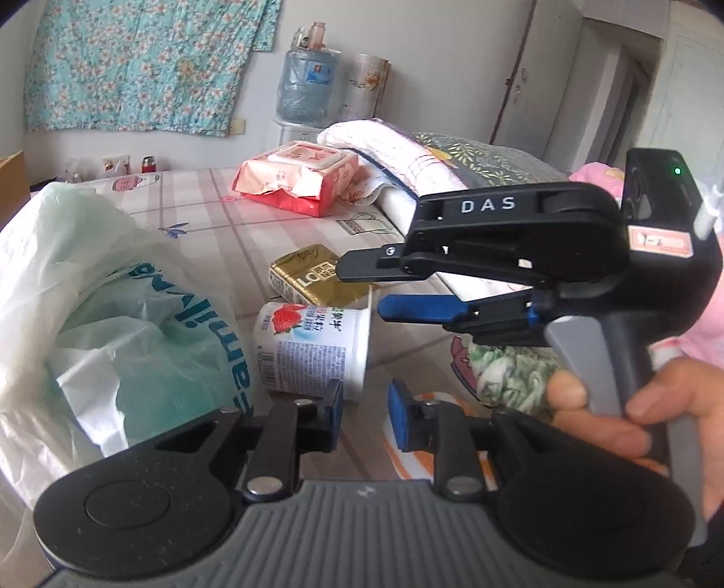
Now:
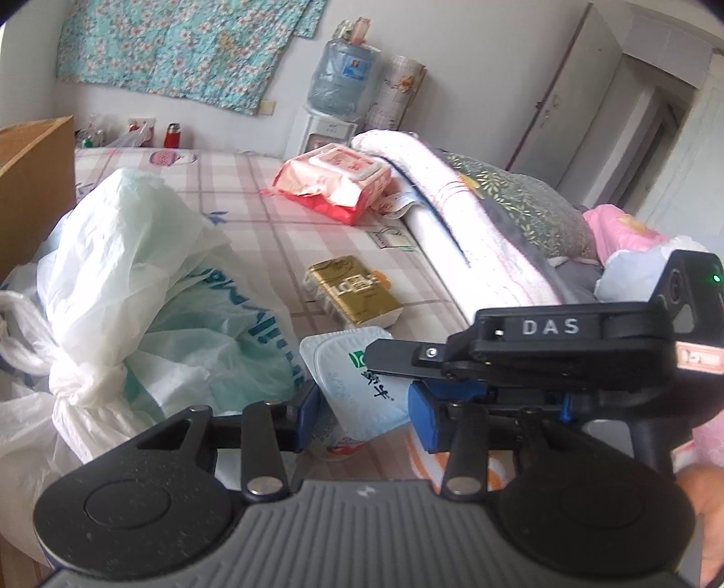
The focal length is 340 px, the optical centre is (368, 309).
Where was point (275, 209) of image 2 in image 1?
[237, 213]
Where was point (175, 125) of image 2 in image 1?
[149, 158]
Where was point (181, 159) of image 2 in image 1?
[143, 181]
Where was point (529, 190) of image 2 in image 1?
[506, 156]
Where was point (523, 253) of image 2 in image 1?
hidden
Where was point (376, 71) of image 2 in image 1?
[340, 73]
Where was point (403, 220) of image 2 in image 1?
[376, 204]
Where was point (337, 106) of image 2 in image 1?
[306, 114]
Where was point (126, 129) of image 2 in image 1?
[101, 170]
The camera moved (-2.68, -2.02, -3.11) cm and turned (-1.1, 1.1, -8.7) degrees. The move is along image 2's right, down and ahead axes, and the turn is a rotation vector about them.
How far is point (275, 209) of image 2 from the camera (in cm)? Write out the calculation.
In image 1: (237, 213)
Lens distortion: too large to triangulate
Depth ≈ 40.3 cm
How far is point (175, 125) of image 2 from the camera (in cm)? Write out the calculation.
In image 1: (149, 158)
Lens distortion: too large to triangulate
Depth ≈ 132.8 cm
